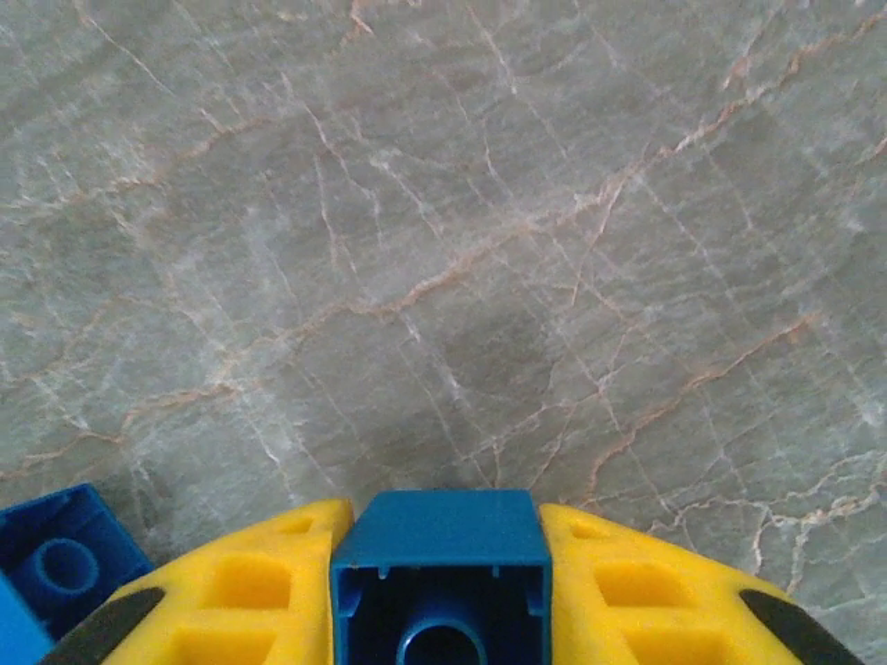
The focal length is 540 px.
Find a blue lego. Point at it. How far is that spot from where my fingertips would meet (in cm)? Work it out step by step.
Where the fingertips would meet: at (451, 531), depth: about 9.3 cm
Blue lego: at (448, 543), depth: about 7.9 cm
Ahead = object depth - fingertip depth = 7.9 - 9.3 = -1.4 cm
Right of the fingertips: about 0.0 cm
Down from the fingertips: about -0.4 cm
Total distance = sqrt(ahead^2 + right^2 + down^2) = sqrt((-1.4)^2 + 0.0^2 + (-0.4)^2) = 1.5 cm
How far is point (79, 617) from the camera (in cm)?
10.7
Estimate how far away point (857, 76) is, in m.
0.122
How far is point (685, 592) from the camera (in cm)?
6.6
